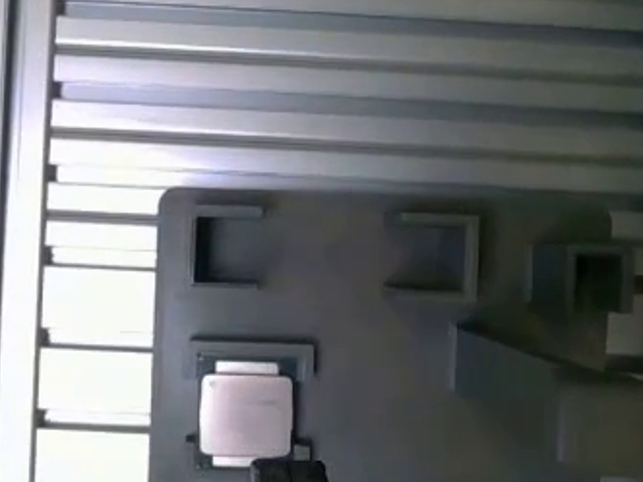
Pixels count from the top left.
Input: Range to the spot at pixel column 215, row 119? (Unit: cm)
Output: From the viewpoint of this photo, the spot at pixel column 215, row 119 is 36.6 cm away.
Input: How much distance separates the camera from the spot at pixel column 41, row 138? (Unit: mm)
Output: The distance between the lens and the spot at pixel column 41, row 138 is 354 mm.
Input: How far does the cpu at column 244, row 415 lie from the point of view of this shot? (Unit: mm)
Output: Relative to the camera, the cpu at column 244, row 415 sits at a depth of 347 mm.
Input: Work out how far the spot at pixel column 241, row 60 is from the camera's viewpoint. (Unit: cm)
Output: The spot at pixel column 241, row 60 sits 36.8 cm from the camera.
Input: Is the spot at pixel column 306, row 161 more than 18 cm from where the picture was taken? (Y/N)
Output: Y.
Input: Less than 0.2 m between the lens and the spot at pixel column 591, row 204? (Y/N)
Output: N.
